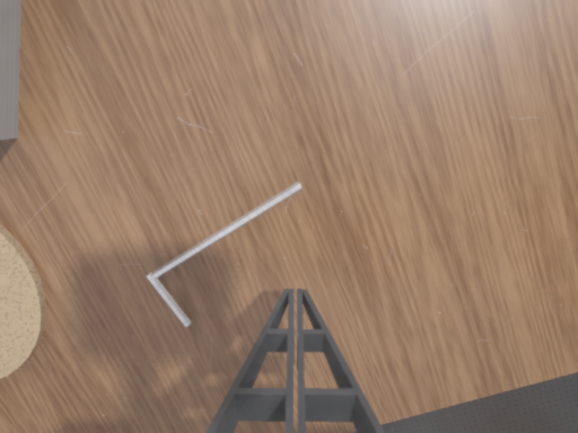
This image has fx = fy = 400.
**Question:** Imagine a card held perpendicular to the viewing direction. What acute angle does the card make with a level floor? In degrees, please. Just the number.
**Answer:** 16

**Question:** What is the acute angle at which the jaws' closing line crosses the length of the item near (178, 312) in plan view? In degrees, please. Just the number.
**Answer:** 33

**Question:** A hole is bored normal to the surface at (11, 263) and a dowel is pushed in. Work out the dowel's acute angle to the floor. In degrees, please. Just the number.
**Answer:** 90

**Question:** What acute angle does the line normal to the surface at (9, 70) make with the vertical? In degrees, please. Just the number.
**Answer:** 90

